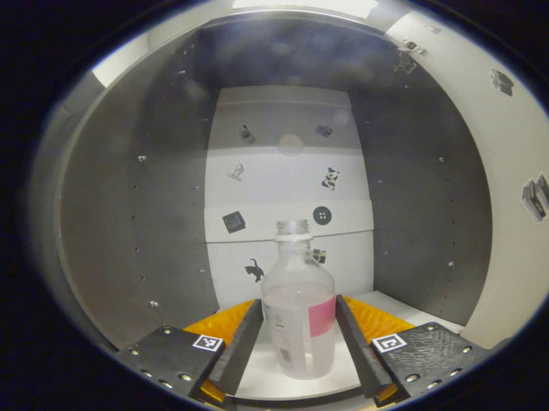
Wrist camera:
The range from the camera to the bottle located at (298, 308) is 0.103 m.
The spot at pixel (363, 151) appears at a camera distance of 0.400 m.
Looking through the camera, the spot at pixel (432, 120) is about 0.166 m away.
